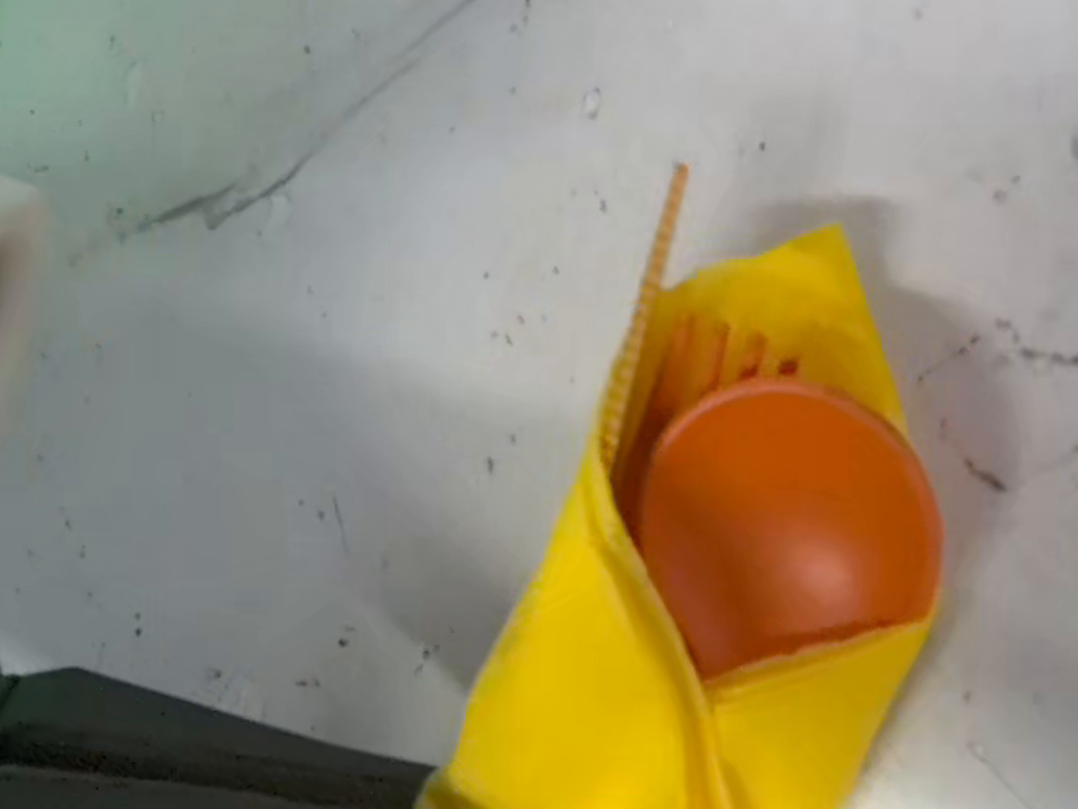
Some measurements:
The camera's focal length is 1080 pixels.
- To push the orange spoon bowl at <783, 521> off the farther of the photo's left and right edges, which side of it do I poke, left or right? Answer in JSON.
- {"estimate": "right"}
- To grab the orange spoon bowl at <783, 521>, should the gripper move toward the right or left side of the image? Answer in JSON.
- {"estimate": "right"}
